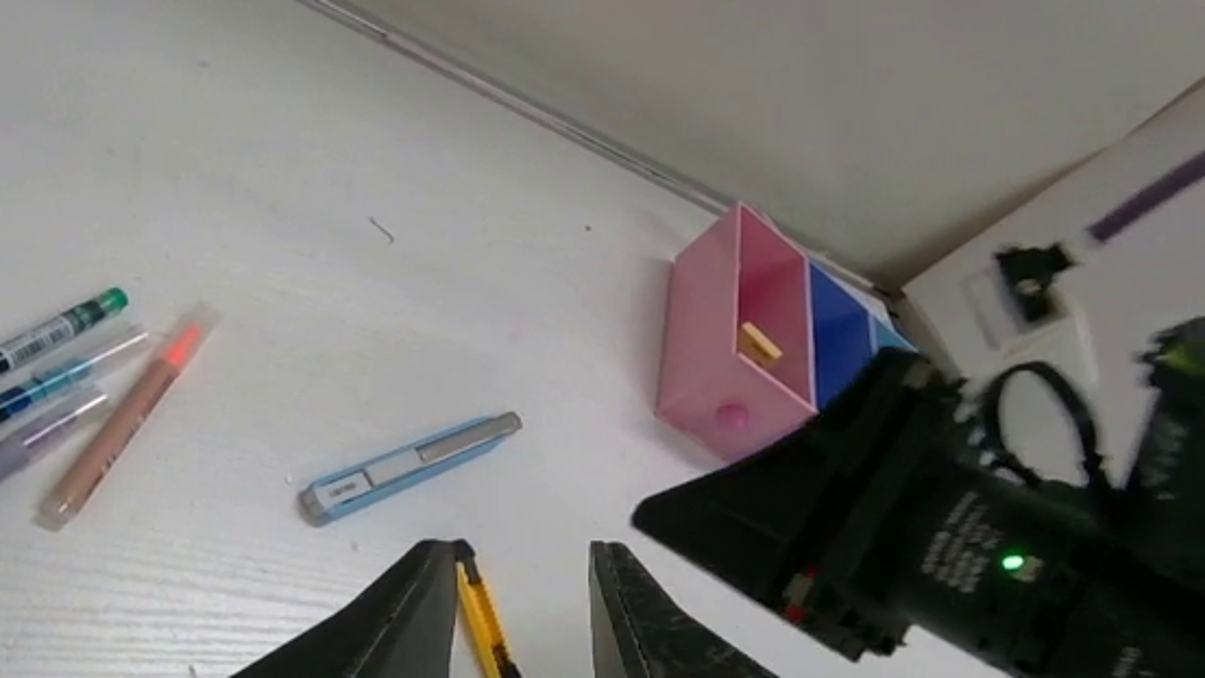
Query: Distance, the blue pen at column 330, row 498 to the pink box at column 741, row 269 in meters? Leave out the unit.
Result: 0.407
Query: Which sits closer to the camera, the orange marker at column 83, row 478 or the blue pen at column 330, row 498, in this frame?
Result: orange marker
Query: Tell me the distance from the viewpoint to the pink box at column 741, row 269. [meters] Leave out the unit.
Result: 0.655
